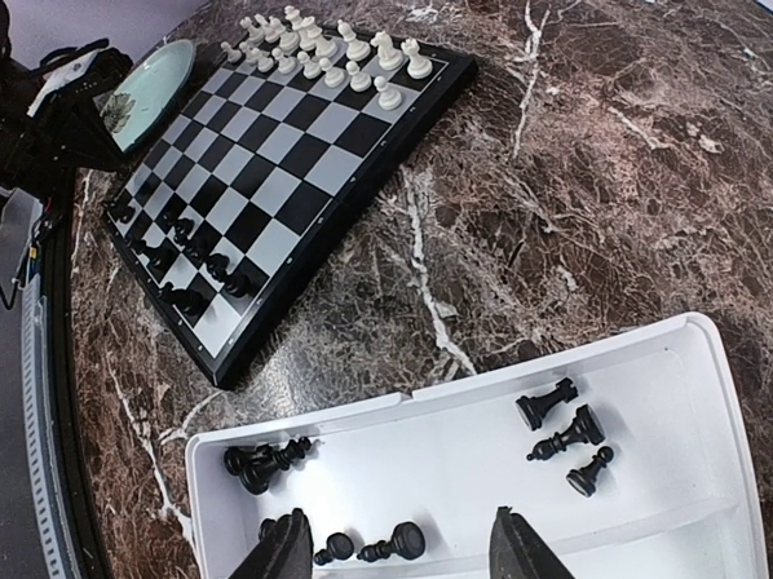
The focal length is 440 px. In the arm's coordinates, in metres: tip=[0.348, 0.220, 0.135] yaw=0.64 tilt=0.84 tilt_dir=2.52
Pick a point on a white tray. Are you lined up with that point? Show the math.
White tray: pixel (450, 477)
Spot straight below the gripper: (480, 497)
Offset right in the image ≈ -0.015 m
Offset up in the image ≈ 0.010 m
Image right, in the arm's axes = (cos(yaw), sin(yaw)) = (cos(0.64), sin(0.64)) = (0.802, 0.597)
Image up, in the arm's axes = (-sin(yaw), cos(yaw)) = (-0.597, 0.802)
Move = offset right · image right + offset up · image up = -0.015 · (0.802, 0.597) + 0.010 · (-0.597, 0.802) = (-0.018, -0.001) m
New position = tip + move = (0.348, 0.220) + (-0.018, -0.001) = (0.330, 0.219) m
Length of the move = √((-0.018)² + (-0.001)²) = 0.018 m
Lined up (within 0.02 m)? 0.018 < 0.02, so yes
